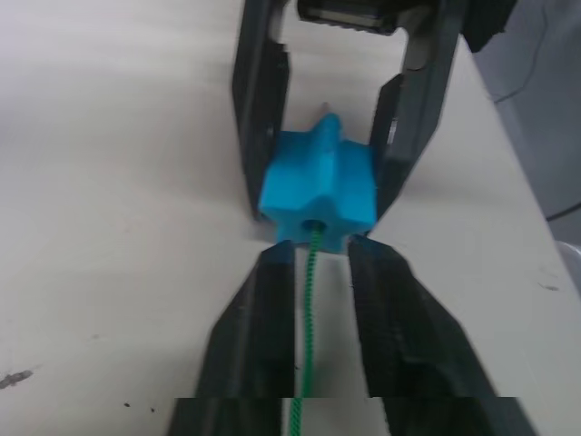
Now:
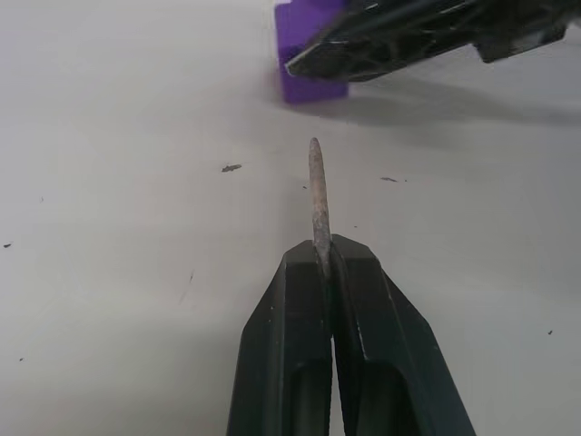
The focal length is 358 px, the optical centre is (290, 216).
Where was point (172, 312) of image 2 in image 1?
out of view
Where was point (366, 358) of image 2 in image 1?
on the gripper
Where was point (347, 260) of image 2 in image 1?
on the gripper
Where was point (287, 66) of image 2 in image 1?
moved
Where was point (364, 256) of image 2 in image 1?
on the gripper
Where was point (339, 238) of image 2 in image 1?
on the gripper
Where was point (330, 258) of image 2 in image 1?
on the gripper
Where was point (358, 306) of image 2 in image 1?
on the gripper
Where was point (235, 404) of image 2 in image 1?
on the gripper
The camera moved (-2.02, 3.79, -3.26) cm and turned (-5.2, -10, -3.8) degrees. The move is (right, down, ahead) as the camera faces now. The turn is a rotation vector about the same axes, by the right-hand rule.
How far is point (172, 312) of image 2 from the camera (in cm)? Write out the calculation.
In image 1: out of view, so can't triangulate
Depth by eye: about 10.9 cm
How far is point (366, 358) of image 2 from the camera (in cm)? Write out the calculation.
In image 1: it moves with the camera, so can't triangulate
Depth by eye: about 5.7 cm
